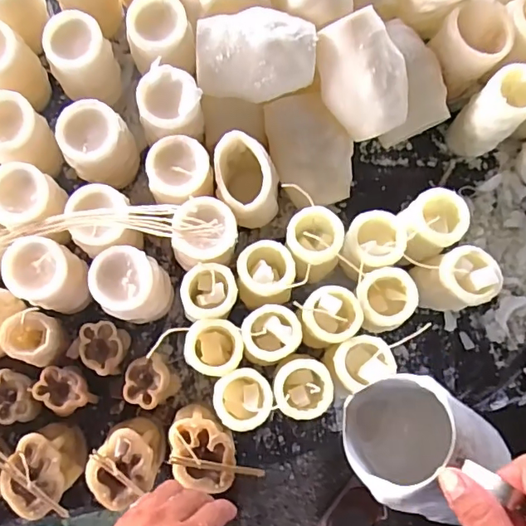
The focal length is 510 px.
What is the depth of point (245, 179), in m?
0.480
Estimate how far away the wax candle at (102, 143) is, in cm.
51.7
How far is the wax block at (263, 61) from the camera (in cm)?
49.4
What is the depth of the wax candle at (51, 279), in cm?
49.2
